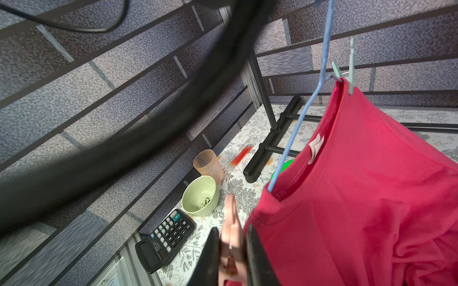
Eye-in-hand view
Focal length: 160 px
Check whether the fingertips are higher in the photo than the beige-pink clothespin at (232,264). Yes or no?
yes
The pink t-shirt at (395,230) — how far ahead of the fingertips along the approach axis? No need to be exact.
4 in
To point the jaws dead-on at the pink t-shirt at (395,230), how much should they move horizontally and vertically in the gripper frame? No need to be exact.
10 in to the right, 5 in down
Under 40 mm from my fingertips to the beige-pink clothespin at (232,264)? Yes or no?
yes
